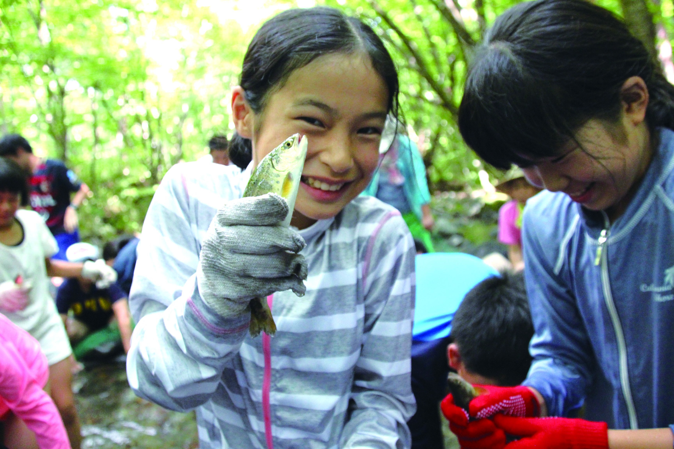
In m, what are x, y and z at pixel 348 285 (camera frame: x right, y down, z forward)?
(0.03, 0.18, 1.40)

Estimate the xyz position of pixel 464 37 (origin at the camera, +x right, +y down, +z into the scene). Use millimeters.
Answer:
(1177, -1729, 4453)

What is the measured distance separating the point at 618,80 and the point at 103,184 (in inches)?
413

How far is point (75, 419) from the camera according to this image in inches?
114

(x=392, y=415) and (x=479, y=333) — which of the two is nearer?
(x=392, y=415)

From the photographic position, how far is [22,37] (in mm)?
2770

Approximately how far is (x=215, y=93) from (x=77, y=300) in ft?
18.5

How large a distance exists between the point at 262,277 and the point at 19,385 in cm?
139

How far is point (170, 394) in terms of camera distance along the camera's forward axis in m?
1.13

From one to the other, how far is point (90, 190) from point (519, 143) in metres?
9.62

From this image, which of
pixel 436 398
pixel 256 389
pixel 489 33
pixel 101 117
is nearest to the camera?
pixel 256 389

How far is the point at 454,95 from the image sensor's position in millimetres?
7098

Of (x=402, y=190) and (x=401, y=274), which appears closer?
(x=401, y=274)

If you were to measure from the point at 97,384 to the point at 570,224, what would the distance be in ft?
14.4

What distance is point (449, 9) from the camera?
4.84m

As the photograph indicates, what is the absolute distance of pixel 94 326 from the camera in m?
4.95

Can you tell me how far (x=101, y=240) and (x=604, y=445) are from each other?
337 inches

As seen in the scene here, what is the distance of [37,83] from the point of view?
4406mm

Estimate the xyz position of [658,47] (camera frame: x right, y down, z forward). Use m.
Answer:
(2.13, -1.17, 3.19)

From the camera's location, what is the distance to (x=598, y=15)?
1.45 m

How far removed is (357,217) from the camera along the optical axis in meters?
1.50

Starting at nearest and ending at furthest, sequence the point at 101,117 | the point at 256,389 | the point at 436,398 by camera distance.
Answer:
the point at 256,389 < the point at 436,398 < the point at 101,117

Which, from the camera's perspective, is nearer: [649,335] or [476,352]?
[649,335]
